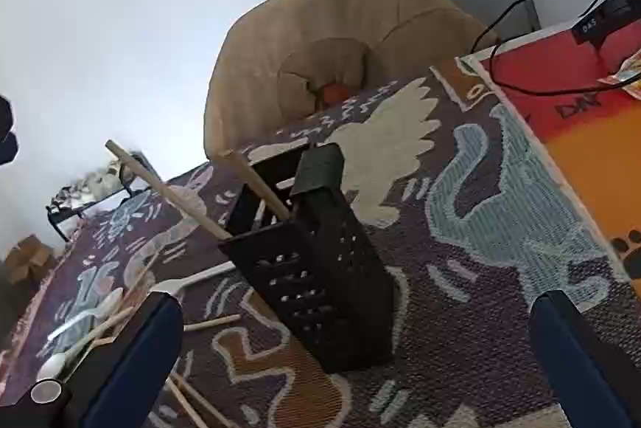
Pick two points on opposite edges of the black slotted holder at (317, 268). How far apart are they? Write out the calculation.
Physical span ≈ 13.9 cm
Edge pixels: (265, 160), (349, 370)
Span in the image = sqrt((349 - 265)^2 + (370 - 160)^2) = 226 px
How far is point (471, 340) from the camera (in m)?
0.246
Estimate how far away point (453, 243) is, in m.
0.320
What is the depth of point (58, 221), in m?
1.952
